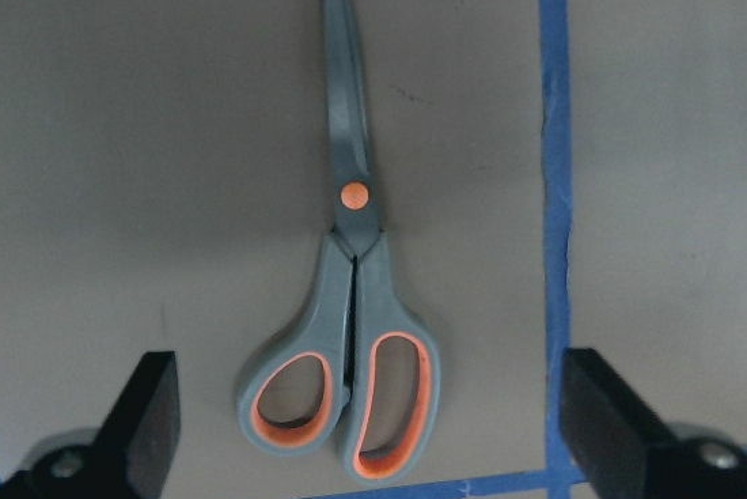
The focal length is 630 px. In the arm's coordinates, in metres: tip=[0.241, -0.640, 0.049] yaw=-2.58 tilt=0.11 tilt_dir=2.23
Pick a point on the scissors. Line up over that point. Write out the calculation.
Scissors: pixel (356, 307)
Going straight down, the gripper lands at: (348, 310)
Gap right in the image ~ 0.003 m
Gap up in the image ~ 0.001 m
Image right, in the arm's axes = (cos(yaw), sin(yaw)) = (cos(-2.58), sin(-2.58)) = (-0.846, -0.533)
Image up, in the arm's axes = (-sin(yaw), cos(yaw)) = (0.533, -0.846)
Move = gap right * image right + gap up * image up = 0.003 * (-0.846, -0.533) + 0.001 * (0.533, -0.846) = (-0.002, -0.002) m
New position = tip + move = (0.241, -0.640) + (-0.002, -0.002) = (0.239, -0.642) m
Length of the move = sqrt((-0.002)**2 + (-0.002)**2) = 0.003 m
Already lined up (within 0.02 m)? 0.003 < 0.02, so yes
